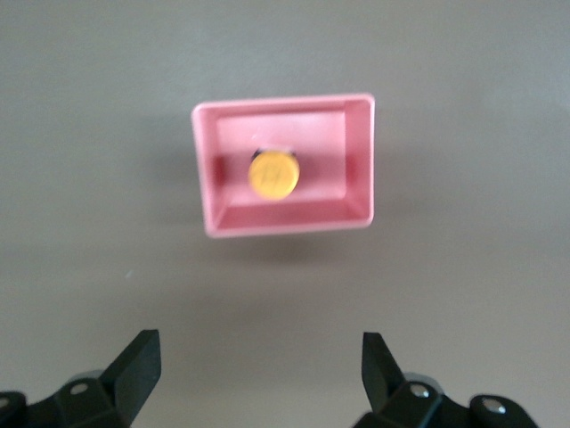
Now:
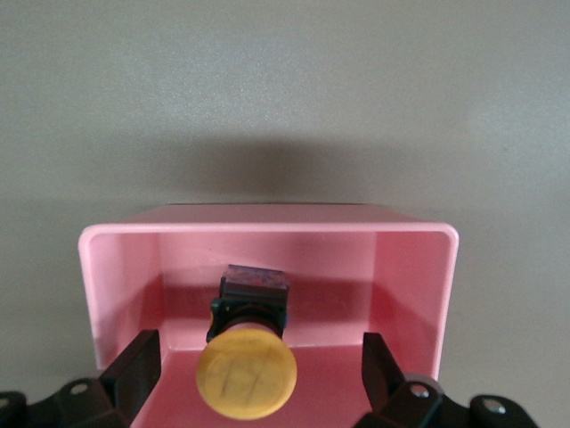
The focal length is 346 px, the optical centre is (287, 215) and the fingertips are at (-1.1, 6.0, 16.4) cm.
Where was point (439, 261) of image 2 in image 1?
[367, 119]
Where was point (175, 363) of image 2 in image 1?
[232, 209]
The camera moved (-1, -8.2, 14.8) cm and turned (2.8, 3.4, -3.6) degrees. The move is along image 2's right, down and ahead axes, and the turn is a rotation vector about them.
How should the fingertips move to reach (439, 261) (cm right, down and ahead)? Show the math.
In image 1: (367, 119)
Lens distortion: small
Without the rotation = (367, 119) rotated by (-2.8, -3.4, 3.6) degrees = (350, 142)
Parallax in y = 142 − 261 = -119 px
Pixels from centre = 142 − 215 = -73 px
Depth = (focal length × move down − pixels from centre × move ahead) / parallax = (346 × (-8.2) − (-73) × 14.8) / (-119) = (-2837.2 − (-1080.4)) / (-119) = -1756.8 / (-119) = 14.8 cm
Right of the camera = (x − centre x) × depth / focal length = (439 − 287) × 14.8 / 346 = 6.5 cm
Down from the camera = (y − centre y) × depth / focal length = (261 − 215) × 14.8 / 346 = 2.0 cm
Offset = (right, down, depth) − fingertips = (6.5, 2.0, 14.8) − (-1.1, 6.0, 16.4) = (7.6, -4.0, -1.6) cm
Is that point where the fingertips would close? no
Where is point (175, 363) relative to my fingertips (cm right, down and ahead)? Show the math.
In image 1: (232, 209)
Lens distortion: small
Without the rotation = (232, 209) rotated by (-2.8, -3.4, 3.6) degrees = (211, 222)
Parallax in y = 222 − 363 = -141 px
Pixels from centre = 222 − 215 = 7 px
Depth = (focal length × move down − pixels from centre × move ahead) / parallax = (346 × (-8.2) − 7 × 14.8) / (-141) = (-2837.2 − 103.6) / (-141) = -2940.8 / (-141) = 20.9 cm
Right of the camera = (x − centre x) × depth / focal length = (175 − 287) × 20.9 / 346 = -6.8 cm
Down from the camera = (y − centre y) × depth / focal length = (363 − 215) × 20.9 / 346 = 8.9 cm
Offset = (right, down, depth) − fingertips = (-6.8, 8.9, 20.9) − (-1.1, 6.0, 16.4) = (-5.7, 2.9, 4.5) cm
Is that point where the fingertips would close? no
